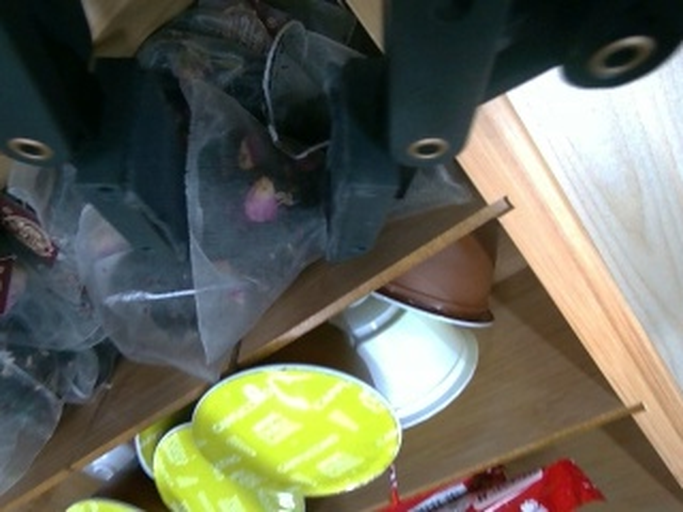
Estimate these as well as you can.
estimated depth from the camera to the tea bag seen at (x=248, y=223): 89 millimetres
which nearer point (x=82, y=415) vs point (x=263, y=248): point (x=263, y=248)
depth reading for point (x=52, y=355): 137 millimetres
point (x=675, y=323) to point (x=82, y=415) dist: 234 millimetres
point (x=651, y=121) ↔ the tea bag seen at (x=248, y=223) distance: 143 millimetres
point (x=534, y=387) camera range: 136 millimetres
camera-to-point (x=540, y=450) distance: 145 millimetres
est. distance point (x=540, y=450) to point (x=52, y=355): 153 millimetres
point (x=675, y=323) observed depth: 205 millimetres
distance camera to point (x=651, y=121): 160 millimetres
